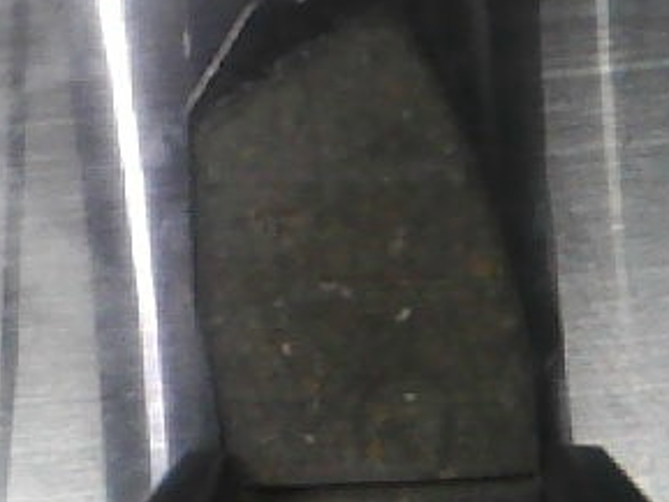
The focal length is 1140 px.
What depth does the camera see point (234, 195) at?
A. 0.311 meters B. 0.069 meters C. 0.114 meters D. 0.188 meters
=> C
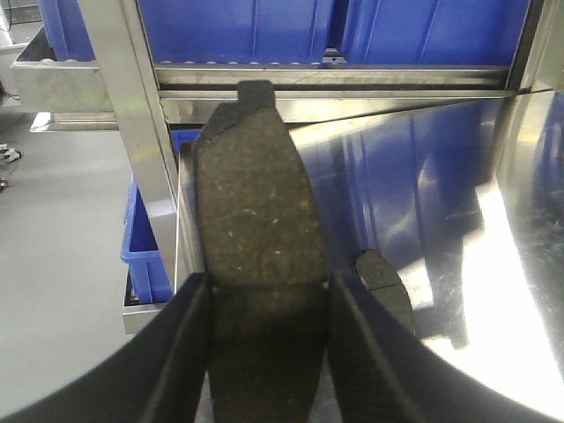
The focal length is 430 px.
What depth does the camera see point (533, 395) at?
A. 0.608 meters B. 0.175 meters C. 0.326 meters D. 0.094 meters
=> C
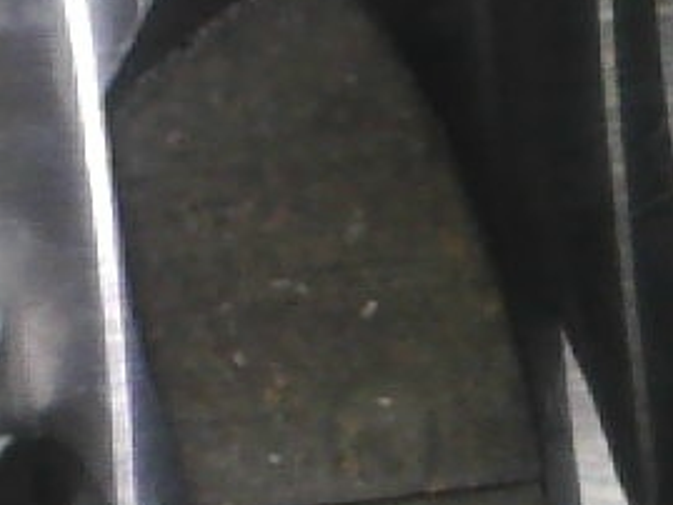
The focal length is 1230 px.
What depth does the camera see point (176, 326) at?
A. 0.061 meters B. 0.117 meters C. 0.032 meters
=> B
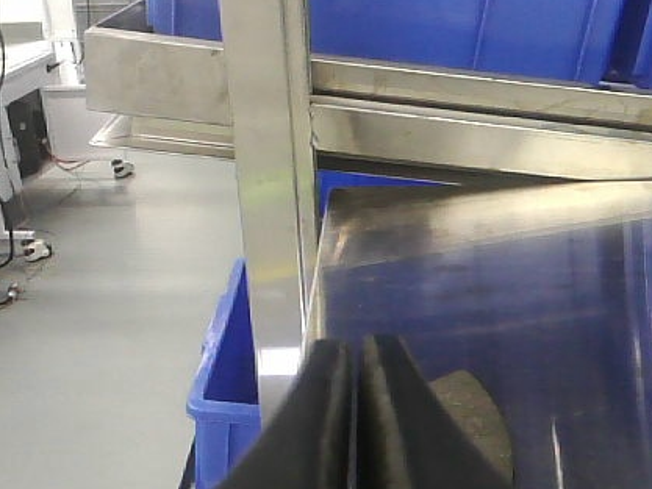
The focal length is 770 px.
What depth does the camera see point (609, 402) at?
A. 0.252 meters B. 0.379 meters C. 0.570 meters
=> B
